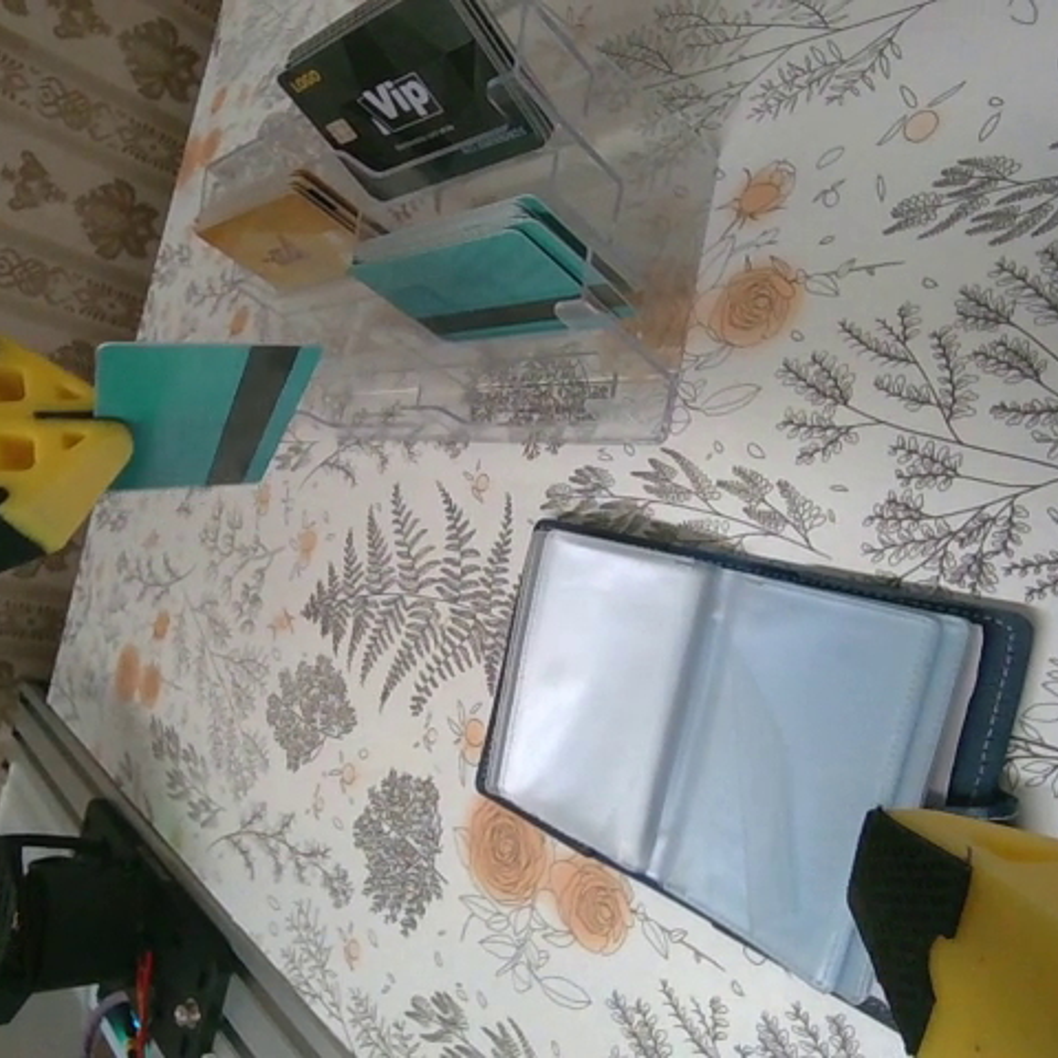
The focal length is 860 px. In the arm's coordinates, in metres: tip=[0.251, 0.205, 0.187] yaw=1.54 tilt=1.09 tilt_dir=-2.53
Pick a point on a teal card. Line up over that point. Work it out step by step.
Teal card: at (208, 415)
Where the gripper would land: (981, 836)
Gap right in the picture ≈ -0.123 m
Gap up in the picture ≈ 0.112 m
Picture right, in the arm's axes = (cos(yaw), sin(yaw)) = (cos(1.54), sin(1.54)) = (0.031, 1.000)
Picture up, in the arm's axes = (-sin(yaw), cos(yaw)) = (-1.000, 0.031)
Move = gap right * picture right + gap up * picture up = -0.123 * (0.031, 1.000) + 0.112 * (-1.000, 0.031) = (-0.116, -0.120) m
Goal = tip + move = (0.251, 0.205) + (-0.116, -0.120) = (0.135, 0.085) m
Length of the move = sqrt((-0.116)^2 + (-0.120)^2) = 0.167 m
Lined up already (within 0.02 m)? 0.167 >= 0.02, so no
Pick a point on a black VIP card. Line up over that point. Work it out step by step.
Black VIP card: at (413, 100)
Where the gripper would land: (981, 836)
Gap right in the picture ≈ -0.079 m
Gap up in the picture ≈ 0.217 m
Picture right, in the arm's axes = (cos(yaw), sin(yaw)) = (cos(1.54), sin(1.54)) = (0.031, 1.000)
Picture up, in the arm's axes = (-sin(yaw), cos(yaw)) = (-1.000, 0.031)
Move = gap right * picture right + gap up * picture up = -0.079 * (0.031, 1.000) + 0.217 * (-1.000, 0.031) = (-0.219, -0.072) m
Goal = tip + move = (0.251, 0.205) + (-0.219, -0.072) = (0.032, 0.133) m
Length of the move = sqrt((-0.219)^2 + (-0.072)^2) = 0.231 m
Lined up already (within 0.02 m)? 0.231 >= 0.02, so no
